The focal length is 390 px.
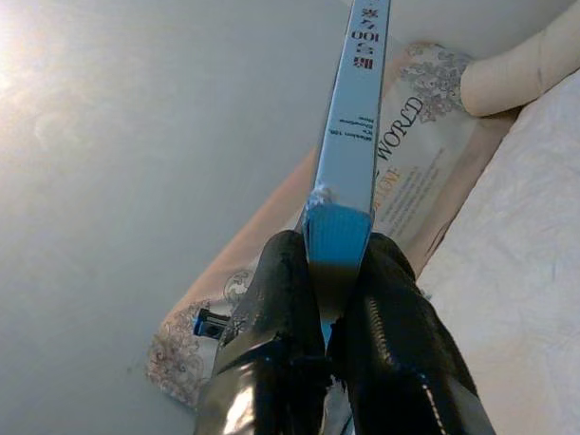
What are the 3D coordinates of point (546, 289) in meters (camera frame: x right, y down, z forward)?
(0.342, 0.096, 0.505)

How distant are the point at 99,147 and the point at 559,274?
115.5 cm

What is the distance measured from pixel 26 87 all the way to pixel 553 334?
140.2cm

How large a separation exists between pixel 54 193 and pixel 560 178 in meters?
1.227

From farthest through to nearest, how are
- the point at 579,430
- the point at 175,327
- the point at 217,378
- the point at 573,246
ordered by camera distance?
the point at 175,327, the point at 573,246, the point at 579,430, the point at 217,378

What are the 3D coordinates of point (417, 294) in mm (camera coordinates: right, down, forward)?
(24, 14, 71)

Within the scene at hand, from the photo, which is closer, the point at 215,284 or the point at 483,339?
the point at 483,339

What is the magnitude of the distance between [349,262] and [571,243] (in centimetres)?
58.3

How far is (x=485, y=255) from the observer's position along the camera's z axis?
0.738m

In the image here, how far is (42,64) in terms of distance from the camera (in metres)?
1.164

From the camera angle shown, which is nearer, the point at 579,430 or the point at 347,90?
the point at 347,90

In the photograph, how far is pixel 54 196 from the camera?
108.5 cm

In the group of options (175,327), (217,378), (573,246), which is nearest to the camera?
(217,378)

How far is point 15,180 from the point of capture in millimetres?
1077

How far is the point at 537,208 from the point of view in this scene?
67.9 centimetres

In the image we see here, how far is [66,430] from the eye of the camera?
95.4 cm

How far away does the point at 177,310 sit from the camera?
1041 mm

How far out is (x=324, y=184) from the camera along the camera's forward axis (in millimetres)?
75

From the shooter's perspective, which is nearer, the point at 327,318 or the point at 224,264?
the point at 327,318

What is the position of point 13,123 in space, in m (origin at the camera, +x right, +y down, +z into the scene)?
(-0.804, -0.272, 1.112)

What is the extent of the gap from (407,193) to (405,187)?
1.9 cm

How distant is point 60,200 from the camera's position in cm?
108.3

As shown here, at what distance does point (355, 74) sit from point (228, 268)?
1017mm
